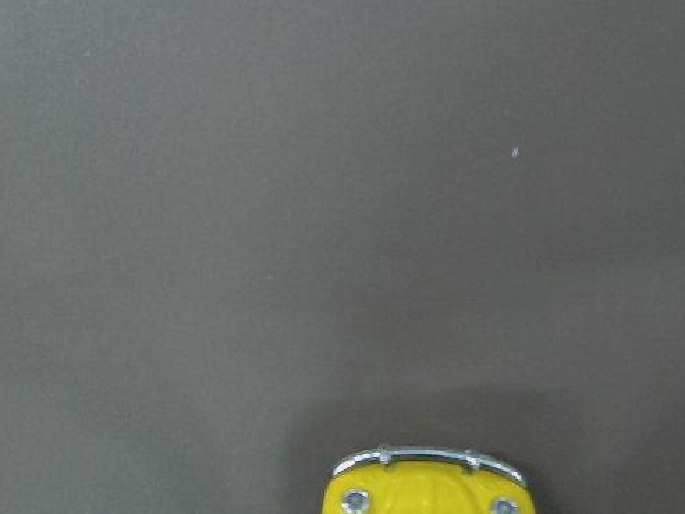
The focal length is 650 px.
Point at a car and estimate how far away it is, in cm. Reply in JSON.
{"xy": [404, 500], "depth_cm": 13.3}
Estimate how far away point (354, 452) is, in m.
0.16
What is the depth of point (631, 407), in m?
0.15
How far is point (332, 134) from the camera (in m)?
0.15
